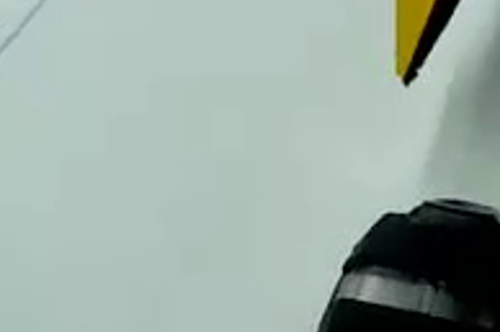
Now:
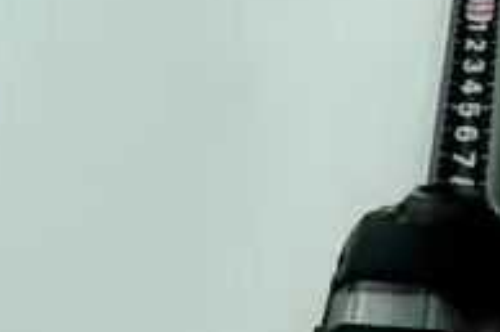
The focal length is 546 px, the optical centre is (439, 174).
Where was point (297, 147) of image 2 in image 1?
[343, 175]
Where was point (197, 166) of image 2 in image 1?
[247, 183]
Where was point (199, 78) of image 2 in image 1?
[258, 106]
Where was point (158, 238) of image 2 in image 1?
[203, 243]
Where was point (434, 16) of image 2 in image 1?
[479, 69]
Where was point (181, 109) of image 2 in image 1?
[238, 132]
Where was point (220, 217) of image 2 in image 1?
[264, 230]
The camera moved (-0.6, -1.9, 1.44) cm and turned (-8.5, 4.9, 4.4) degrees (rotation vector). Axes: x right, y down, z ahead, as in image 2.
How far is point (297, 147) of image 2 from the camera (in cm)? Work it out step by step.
Same point in image 1: (343, 175)
Lens distortion: small
Without the rotation = (343, 175) rotated by (8.5, -4.9, -4.4) degrees = (290, 102)
Disparity in y = 102 - 147 = -45 px
Pixels from centre = 102 - 174 = -72 px
Depth = (focal length * move down - pixels from centre * move ahead) / disparity = (546 * (-1.9) - (-72) * 1.44) / (-45) = (-1037.4 - (-103.68)) / (-45) = -933.72 / (-45) = 20.7 cm
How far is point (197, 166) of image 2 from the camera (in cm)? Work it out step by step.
Same point in image 1: (247, 183)
Lens distortion: too large to triangulate
Depth: about 20.8 cm
